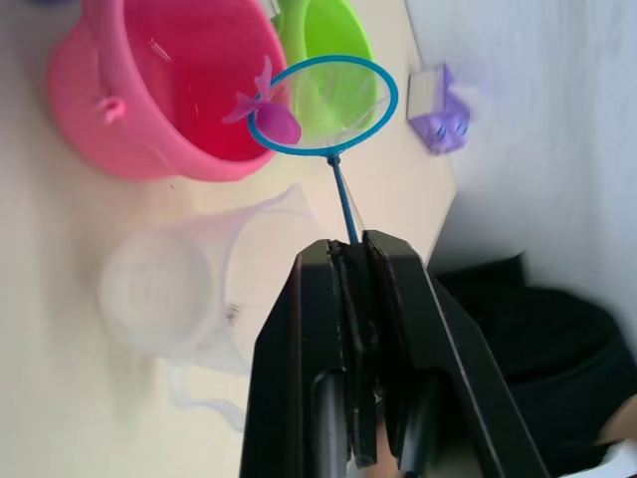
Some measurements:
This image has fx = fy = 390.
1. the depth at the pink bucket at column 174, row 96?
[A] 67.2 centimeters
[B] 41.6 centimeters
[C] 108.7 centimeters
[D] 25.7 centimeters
[D] 25.7 centimeters
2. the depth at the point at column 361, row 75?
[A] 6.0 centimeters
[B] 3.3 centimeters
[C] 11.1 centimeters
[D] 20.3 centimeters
[D] 20.3 centimeters
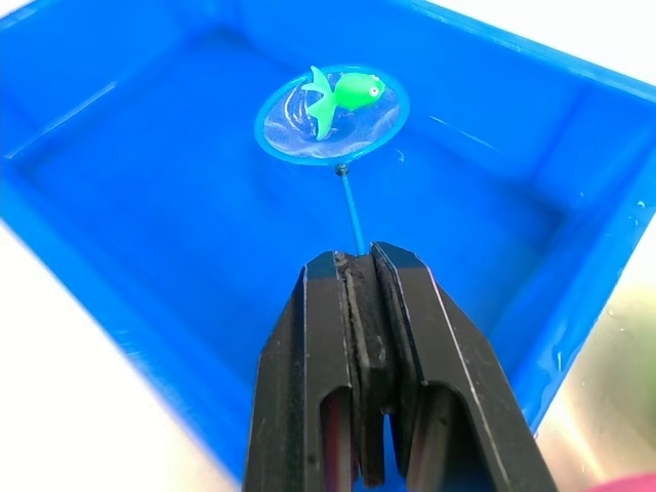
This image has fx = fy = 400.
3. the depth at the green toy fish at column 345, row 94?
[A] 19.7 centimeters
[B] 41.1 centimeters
[A] 19.7 centimeters
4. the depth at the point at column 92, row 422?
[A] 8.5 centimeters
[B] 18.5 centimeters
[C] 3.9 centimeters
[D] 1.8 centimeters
[B] 18.5 centimeters
